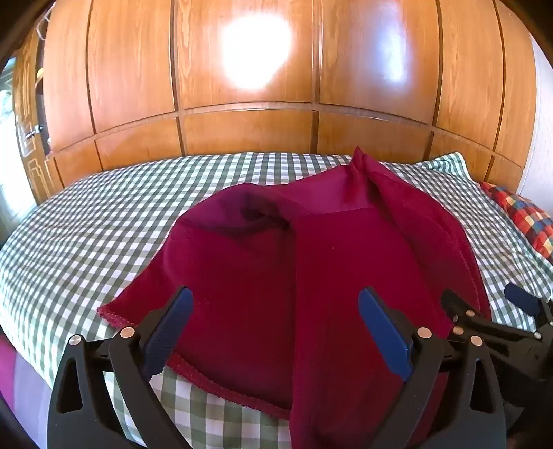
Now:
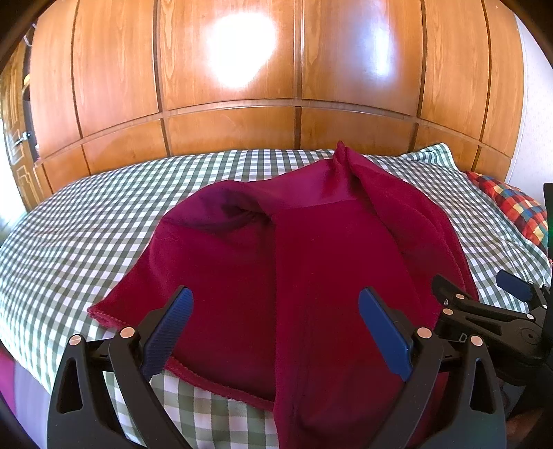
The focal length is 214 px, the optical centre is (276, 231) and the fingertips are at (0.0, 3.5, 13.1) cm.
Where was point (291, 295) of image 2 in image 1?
[310, 303]
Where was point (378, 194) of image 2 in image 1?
[395, 203]
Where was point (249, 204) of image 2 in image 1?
[269, 208]
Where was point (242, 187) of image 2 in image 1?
[261, 191]
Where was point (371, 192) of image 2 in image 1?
[388, 201]
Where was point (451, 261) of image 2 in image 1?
[466, 273]
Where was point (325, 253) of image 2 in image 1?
[344, 261]
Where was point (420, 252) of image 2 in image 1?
[436, 263]
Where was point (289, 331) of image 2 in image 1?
[307, 340]
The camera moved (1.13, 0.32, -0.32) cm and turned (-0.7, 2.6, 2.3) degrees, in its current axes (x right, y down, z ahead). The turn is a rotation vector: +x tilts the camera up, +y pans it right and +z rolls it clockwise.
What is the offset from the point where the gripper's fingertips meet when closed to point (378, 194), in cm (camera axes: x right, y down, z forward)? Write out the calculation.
Match in image 1: (395, 203)
Lens distortion: too large to triangulate
Depth by eye: about 29.8 cm
Right of the camera: about 15.5 cm
Down from the camera: about -5.5 cm
Offset = (right, down, depth) - fingertips = (15.5, -5.5, 29.8) - (0.0, 3.5, 13.1) = (15.5, -9.0, 16.7) cm
Would the fingertips close on that exact spot? no
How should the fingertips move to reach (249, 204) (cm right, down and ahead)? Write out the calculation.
Match in image 1: (269, 208)
Lens distortion: small
Without the rotation = (269, 208) rotated by (0.7, -2.6, -2.3) degrees = (258, 206)
Disparity in x = 258 - 249 = 9 px, too small to triangulate
Depth by eye: about 27.2 cm
Right of the camera = (x - centre x) * depth / focal length = (249 - 276) * 27.2 / 214 = -3.4 cm
Down from the camera = (y - centre y) * depth / focal length = (204 - 231) * 27.2 / 214 = -3.4 cm
Offset = (right, down, depth) - fingertips = (-3.4, -3.4, 27.2) - (0.0, 3.5, 13.1) = (-3.4, -6.9, 14.1) cm
Would the fingertips close on that exact spot? no
